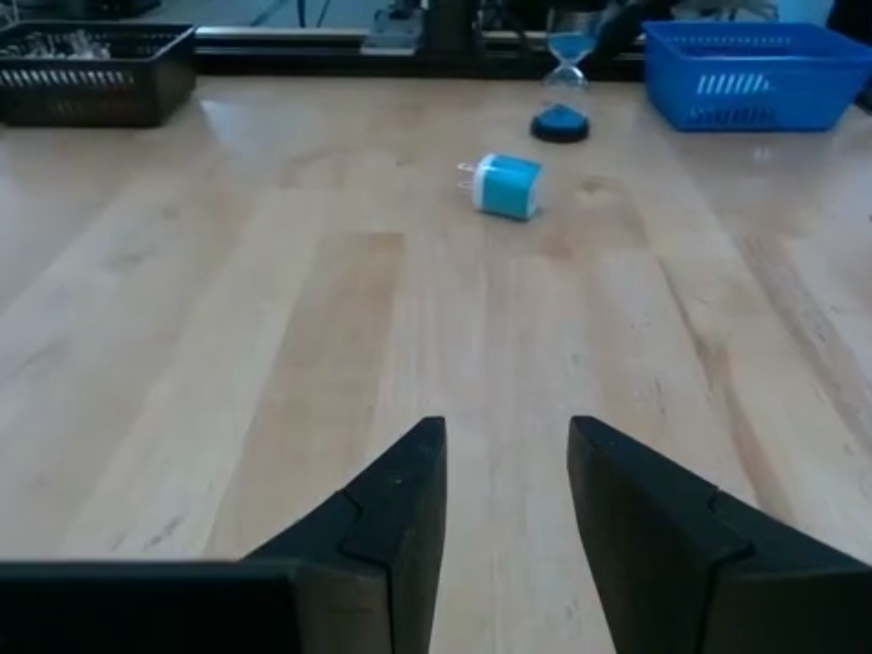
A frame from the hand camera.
Q1. Find: distance between gripper tips and the blue basket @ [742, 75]. Round it.
A1. I'd put it at 17 inches.

